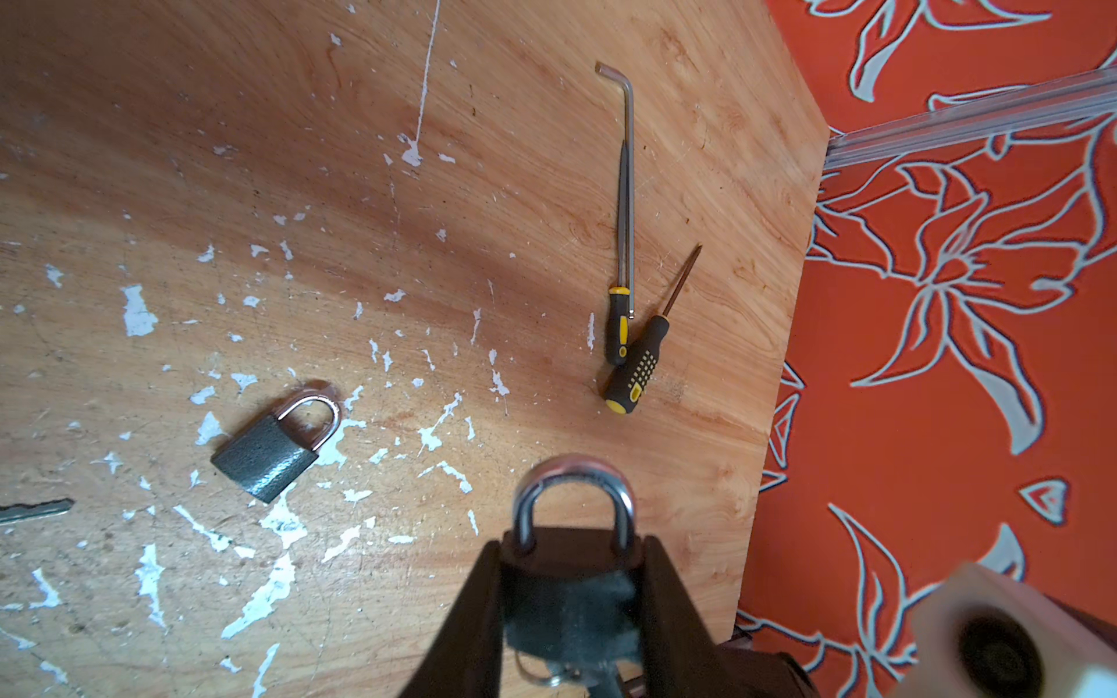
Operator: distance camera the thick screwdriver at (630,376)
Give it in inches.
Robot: The thick screwdriver at (630,376) sits about 12.8 inches away.
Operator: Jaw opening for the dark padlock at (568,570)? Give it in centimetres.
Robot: Something like 3.0 centimetres.
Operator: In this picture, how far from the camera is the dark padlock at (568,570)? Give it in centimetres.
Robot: 8.1 centimetres or so.
